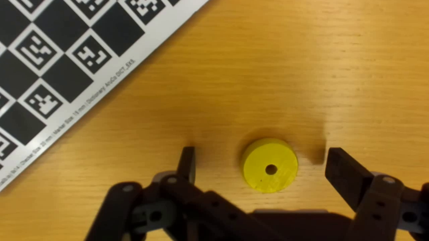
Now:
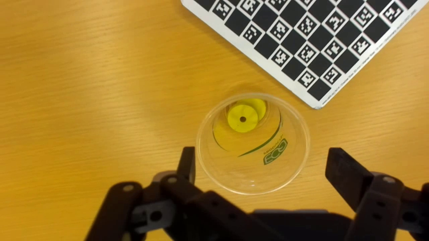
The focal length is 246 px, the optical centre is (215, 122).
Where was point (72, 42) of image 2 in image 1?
out of view
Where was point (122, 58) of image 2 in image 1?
out of view
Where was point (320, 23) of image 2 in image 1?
out of view
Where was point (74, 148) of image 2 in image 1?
out of view
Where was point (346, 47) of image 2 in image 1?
[16, 98]
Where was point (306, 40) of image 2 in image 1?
out of view
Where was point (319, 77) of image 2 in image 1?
out of view
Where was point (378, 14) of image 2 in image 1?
[64, 50]
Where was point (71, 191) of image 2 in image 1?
out of view
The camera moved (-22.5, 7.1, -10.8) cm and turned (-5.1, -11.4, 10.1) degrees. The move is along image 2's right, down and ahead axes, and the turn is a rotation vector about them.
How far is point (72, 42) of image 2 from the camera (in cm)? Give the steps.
In image 1: out of view, so can't triangulate
Depth ≈ 29.5 cm
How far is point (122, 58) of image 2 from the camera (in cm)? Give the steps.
In image 1: out of view, so can't triangulate
Depth ≈ 29.7 cm
